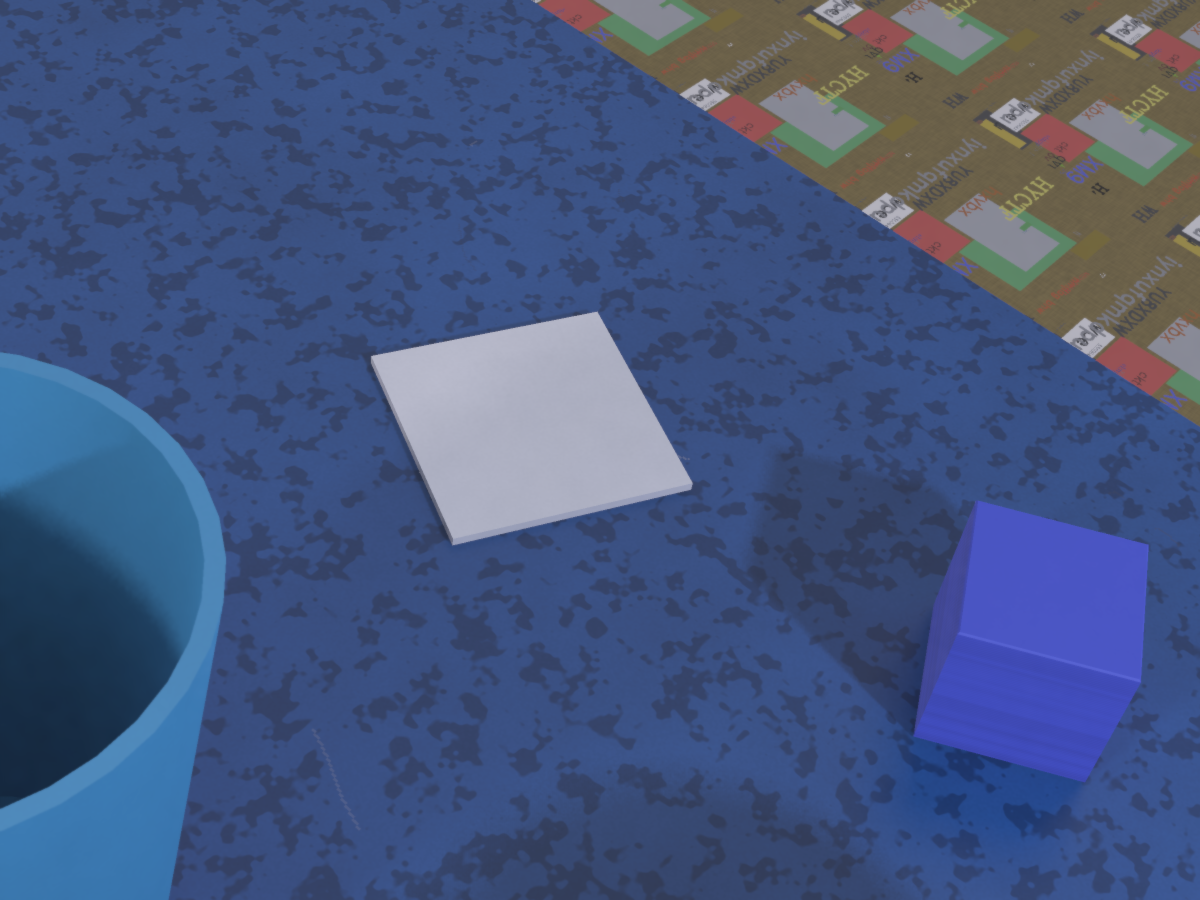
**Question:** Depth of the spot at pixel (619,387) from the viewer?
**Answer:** It's roughly 45 cm from the lens.

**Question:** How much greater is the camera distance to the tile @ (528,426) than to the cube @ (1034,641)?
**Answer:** 7 cm, approximately.

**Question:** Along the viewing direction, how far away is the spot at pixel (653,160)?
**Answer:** I'd estimate 51 cm.

